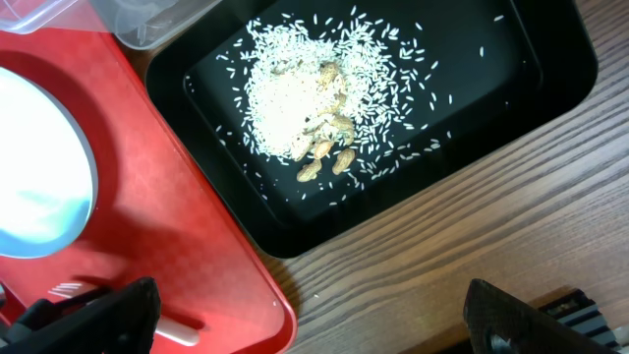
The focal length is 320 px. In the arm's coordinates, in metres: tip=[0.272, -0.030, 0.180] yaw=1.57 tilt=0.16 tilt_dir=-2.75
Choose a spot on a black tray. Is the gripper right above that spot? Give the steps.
Black tray: pixel (516, 88)
Where the gripper would land: (326, 156)
Gap right in the picture ≈ 0.147 m
Gap up in the picture ≈ 0.058 m
Picture right, in the arm's axes = (cos(yaw), sin(yaw)) = (cos(1.57), sin(1.57)) = (0.001, 1.000)
Picture up, in the arm's axes = (-sin(yaw), cos(yaw)) = (-1.000, 0.001)
Move = gap right × picture right + gap up × picture up = 0.147 × (0.001, 1.000) + 0.058 × (-1.000, 0.001) = (-0.058, 0.147) m
New position = tip + move = (0.272, -0.030) + (-0.058, 0.147) = (0.214, 0.117) m
Length of the move = √((-0.058)² + 0.147²) = 0.158 m
Lined up (within 0.02 m)? 0.158 ≥ 0.02, so no
